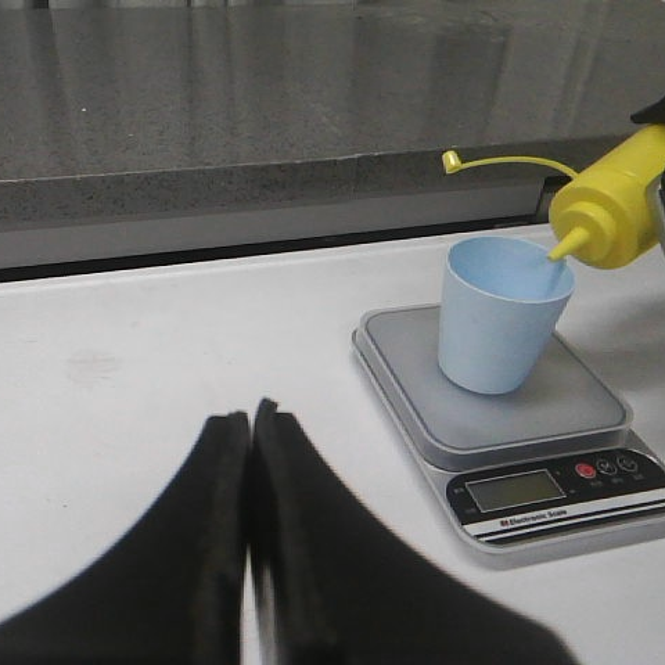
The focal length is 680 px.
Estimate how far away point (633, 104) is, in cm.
74.2
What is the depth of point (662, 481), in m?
0.407
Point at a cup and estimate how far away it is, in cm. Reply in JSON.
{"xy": [499, 352], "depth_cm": 41.4}
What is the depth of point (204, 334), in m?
0.548
